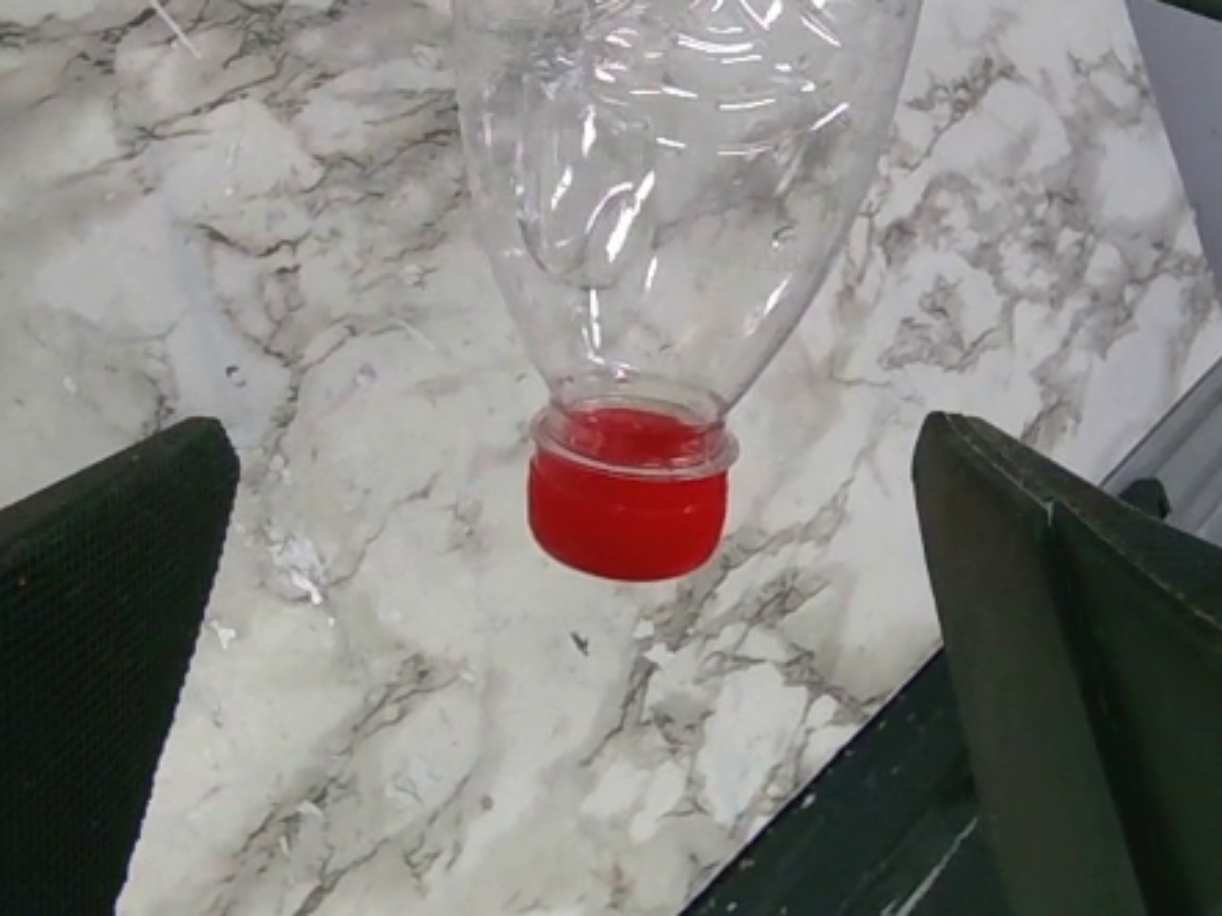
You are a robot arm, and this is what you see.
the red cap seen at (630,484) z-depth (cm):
17.4
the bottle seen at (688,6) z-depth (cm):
15.2
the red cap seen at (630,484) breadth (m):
0.030
